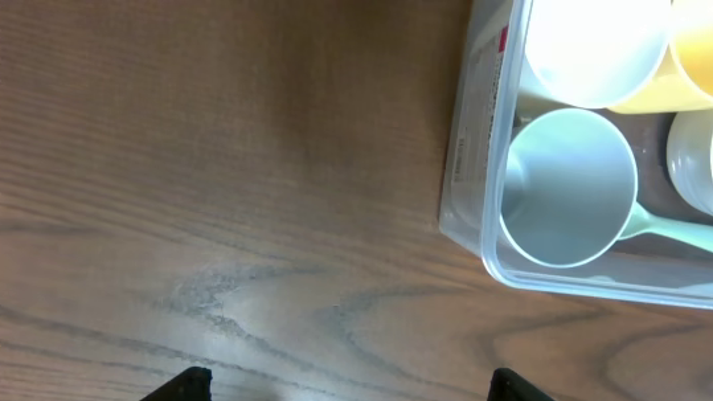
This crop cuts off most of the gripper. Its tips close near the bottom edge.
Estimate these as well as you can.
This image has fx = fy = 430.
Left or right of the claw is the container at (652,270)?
Right
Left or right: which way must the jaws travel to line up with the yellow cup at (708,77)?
Right
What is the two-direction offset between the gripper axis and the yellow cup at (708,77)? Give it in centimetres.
Right by 19.4 cm, then up by 5.0 cm
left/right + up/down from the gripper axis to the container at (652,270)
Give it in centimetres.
Right by 22.8 cm, then down by 8.7 cm
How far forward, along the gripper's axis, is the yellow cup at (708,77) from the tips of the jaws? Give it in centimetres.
About 17.0 cm
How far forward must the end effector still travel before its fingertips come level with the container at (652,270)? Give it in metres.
About 0.201 m
